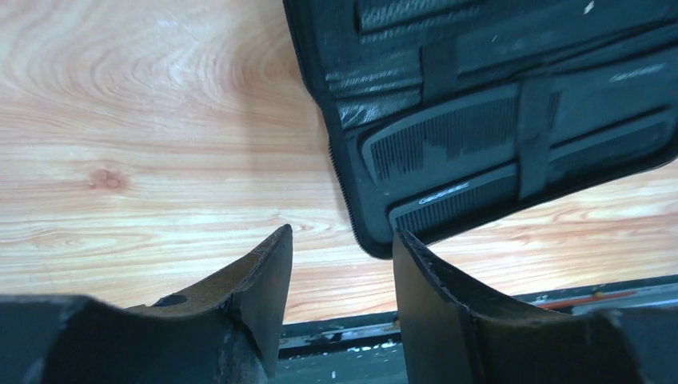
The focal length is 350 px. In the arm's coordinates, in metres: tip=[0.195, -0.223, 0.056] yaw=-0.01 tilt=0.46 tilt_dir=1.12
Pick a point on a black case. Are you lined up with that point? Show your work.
Black case: pixel (497, 102)
Where the gripper would land: (323, 186)
Gap right in the picture ≈ 0.090 m
Gap up in the picture ≈ 0.048 m
Picture right, in the arm's axes = (cos(yaw), sin(yaw)) = (cos(-0.01), sin(-0.01)) = (1.000, -0.010)
Picture up, in the arm's axes = (-sin(yaw), cos(yaw)) = (0.010, 1.000)
Move = gap right × picture right + gap up × picture up = 0.090 × (1.000, -0.010) + 0.048 × (0.010, 1.000) = (0.090, 0.047) m
New position = tip + move = (0.195, -0.223) + (0.090, 0.047) = (0.285, -0.176) m
Distance to move = √(0.090² + 0.047²) = 0.102 m
Lined up (within 0.02 m)? 0.102 ≥ 0.02, so no
